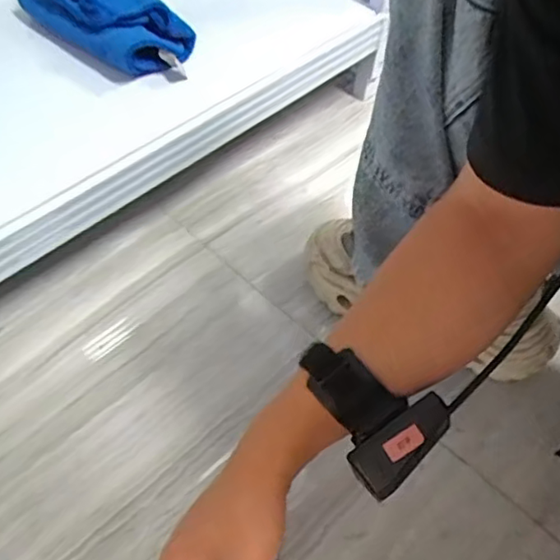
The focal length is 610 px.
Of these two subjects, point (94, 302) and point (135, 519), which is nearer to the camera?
point (135, 519)

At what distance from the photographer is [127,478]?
1.834 feet

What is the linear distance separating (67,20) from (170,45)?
116 mm

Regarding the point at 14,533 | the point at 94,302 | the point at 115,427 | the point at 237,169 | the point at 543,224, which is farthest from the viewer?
the point at 237,169

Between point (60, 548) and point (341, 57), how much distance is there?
636 mm

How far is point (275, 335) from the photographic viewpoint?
0.66m

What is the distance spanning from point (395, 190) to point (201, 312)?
29.4 cm

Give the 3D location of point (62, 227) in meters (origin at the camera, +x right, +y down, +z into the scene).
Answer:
(-0.211, -0.051, 0.598)

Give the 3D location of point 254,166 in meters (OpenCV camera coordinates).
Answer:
(-0.033, -0.150, 0.815)

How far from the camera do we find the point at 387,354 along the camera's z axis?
36.7 centimetres

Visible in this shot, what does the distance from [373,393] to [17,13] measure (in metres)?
0.64

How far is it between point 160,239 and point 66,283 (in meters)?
0.12

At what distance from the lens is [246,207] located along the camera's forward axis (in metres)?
0.77

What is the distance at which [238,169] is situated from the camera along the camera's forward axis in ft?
2.65

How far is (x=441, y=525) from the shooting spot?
0.55 meters

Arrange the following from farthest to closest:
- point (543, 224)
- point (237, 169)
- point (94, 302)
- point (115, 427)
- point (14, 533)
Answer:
point (237, 169), point (94, 302), point (115, 427), point (14, 533), point (543, 224)

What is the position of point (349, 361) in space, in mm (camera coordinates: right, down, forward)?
(42, 50, 370)

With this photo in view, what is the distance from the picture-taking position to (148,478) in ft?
1.84

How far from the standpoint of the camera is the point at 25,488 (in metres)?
0.55

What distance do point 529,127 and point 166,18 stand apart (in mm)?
501

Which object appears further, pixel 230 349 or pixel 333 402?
pixel 230 349

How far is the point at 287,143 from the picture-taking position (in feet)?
2.78

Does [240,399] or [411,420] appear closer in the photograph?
[411,420]
